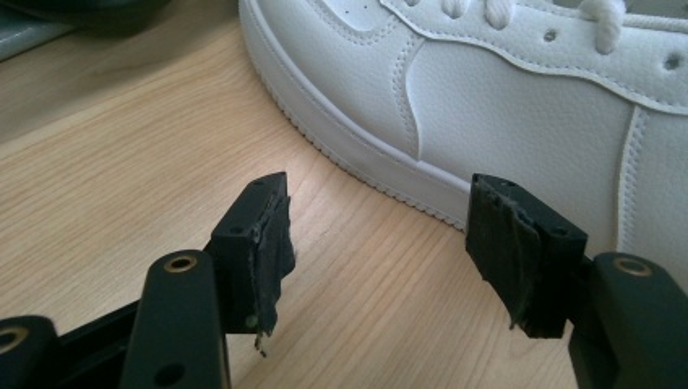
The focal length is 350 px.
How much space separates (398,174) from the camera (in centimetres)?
15.4

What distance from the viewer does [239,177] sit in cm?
15.8

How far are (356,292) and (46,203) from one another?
129 mm

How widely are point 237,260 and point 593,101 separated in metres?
0.112

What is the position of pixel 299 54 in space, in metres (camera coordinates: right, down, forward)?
(-0.019, -0.060, 0.149)

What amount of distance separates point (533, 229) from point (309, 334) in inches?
3.79

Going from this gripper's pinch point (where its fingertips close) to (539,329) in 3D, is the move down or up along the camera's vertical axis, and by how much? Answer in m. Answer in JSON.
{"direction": "down", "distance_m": 0.027}

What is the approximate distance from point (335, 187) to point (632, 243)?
0.114 meters

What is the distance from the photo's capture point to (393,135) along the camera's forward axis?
0.142 m

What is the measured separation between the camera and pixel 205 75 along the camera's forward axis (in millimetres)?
178

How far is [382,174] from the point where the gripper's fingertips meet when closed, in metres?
0.050

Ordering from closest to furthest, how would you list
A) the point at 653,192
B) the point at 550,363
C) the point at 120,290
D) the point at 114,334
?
the point at 114,334, the point at 653,192, the point at 120,290, the point at 550,363

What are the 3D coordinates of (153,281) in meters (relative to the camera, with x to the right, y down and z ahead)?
(-0.034, 0.015, 0.063)

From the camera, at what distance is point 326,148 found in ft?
0.551

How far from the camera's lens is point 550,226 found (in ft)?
0.233

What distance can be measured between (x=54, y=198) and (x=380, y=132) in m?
0.133

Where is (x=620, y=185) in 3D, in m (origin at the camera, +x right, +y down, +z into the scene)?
(0.087, -0.003, 0.110)

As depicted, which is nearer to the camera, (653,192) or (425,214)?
(653,192)

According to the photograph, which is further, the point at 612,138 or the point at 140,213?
the point at 140,213

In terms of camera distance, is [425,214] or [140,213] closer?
[140,213]

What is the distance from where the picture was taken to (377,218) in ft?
0.539

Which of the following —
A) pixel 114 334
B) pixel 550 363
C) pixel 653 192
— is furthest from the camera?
pixel 550 363

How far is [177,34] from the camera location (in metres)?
0.185

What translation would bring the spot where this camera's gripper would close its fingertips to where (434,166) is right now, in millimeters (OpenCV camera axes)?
(27, -14, 32)

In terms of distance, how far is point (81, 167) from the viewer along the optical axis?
14.6 centimetres

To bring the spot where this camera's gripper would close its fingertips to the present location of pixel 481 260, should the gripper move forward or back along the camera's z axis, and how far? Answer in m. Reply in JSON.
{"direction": "back", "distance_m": 0.021}

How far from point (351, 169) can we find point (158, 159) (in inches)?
3.40
